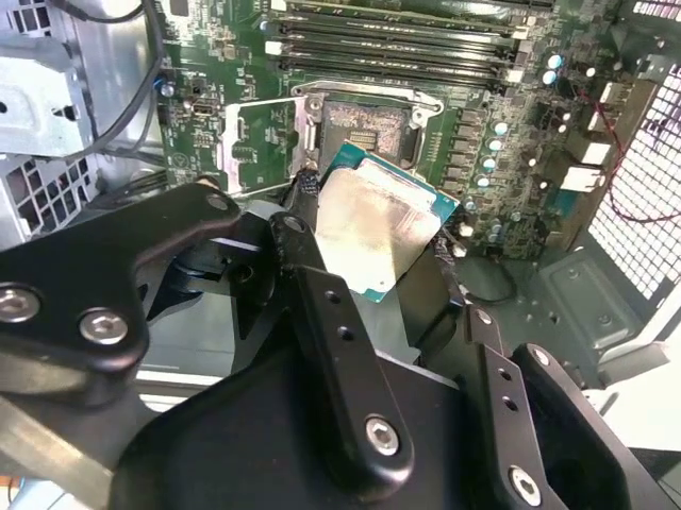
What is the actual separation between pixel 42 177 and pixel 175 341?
5.58 inches

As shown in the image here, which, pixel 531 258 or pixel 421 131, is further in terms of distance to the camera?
pixel 531 258

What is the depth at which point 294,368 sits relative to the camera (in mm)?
74

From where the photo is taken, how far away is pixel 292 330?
0.085 meters

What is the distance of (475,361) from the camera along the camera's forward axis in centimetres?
9.5

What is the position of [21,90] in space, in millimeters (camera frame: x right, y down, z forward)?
(-155, -79, 204)

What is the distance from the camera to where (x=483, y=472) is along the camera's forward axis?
0.067 metres

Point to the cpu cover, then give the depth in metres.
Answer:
(261,143), 0.302 metres

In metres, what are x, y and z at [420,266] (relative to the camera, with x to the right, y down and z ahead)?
(0.029, 0.005, 0.148)

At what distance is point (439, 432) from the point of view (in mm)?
76

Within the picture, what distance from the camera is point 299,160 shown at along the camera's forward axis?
30.2cm

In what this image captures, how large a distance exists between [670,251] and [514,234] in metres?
0.124

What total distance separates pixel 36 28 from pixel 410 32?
22.7cm

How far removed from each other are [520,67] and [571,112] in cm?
5.4

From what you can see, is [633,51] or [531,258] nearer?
[633,51]

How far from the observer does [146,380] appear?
0.225 m

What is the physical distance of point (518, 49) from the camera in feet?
0.846

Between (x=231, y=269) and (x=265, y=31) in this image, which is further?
(x=265, y=31)
